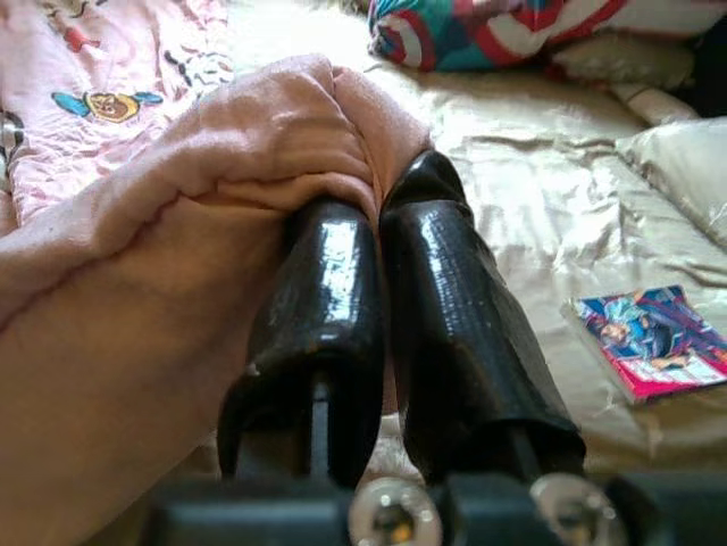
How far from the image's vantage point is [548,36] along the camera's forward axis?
103.9 cm

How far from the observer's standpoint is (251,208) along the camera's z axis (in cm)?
8.2

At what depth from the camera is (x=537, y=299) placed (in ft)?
2.27

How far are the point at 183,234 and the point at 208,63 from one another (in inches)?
37.37

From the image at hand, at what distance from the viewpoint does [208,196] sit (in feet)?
0.27

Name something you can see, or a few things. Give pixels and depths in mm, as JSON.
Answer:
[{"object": "magazine", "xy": [652, 340], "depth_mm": 667}]

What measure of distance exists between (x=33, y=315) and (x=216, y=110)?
0.06m

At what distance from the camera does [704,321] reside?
72.3 cm

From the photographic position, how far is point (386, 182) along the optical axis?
0.08m

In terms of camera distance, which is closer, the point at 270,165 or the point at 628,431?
the point at 270,165

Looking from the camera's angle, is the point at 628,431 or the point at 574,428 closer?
the point at 574,428

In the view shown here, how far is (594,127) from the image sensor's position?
107.3 centimetres

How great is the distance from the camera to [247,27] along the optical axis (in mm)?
1100

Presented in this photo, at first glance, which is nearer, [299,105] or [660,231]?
[299,105]

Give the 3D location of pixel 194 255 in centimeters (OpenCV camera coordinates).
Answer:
(-3.1, -0.2, 8.6)

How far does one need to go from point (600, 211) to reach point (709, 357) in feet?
1.08

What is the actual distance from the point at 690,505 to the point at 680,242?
992mm

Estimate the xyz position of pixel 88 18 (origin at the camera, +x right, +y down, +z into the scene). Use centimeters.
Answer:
(-52.3, -48.2, 87.6)
